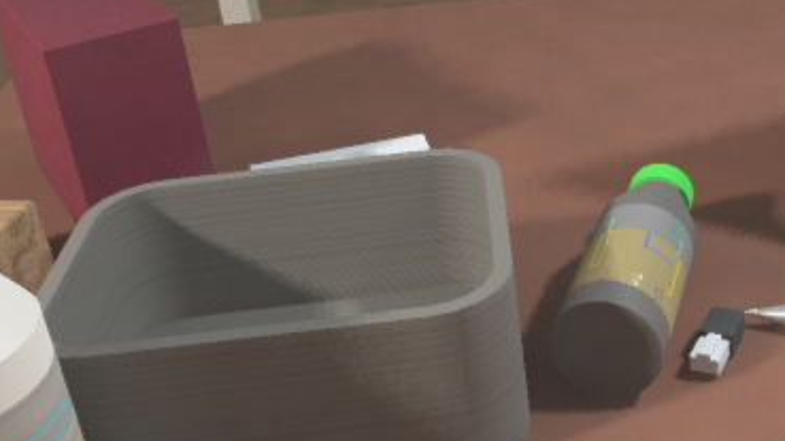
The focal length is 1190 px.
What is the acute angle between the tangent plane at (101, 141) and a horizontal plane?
about 90 deg
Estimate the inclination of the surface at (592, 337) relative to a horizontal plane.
about 90 deg
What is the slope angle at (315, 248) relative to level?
about 90 deg
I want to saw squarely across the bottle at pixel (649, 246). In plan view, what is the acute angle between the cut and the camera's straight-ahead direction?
about 69 deg
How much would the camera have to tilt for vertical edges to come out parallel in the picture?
about 27 deg
